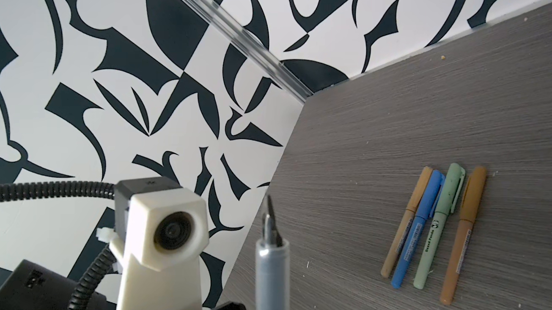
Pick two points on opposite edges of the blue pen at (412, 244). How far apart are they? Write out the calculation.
Real size ≈ 13.7 cm
Opposite edges: (396, 287), (440, 172)
Size in the image = √((440 - 396)² + (287 - 172)²) = 123 px
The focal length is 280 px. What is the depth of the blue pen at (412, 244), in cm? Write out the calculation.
Depth = focal length × real size / size in the image = 280 × 13.7 / 123 = 31.2 cm
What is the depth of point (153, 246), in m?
0.13
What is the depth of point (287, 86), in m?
0.77
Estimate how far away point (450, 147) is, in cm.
35.2
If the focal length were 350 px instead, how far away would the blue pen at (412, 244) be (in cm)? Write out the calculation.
Depth = focal length × real size / size in the image = 350 × 13.7 / 123 = 39.0 cm
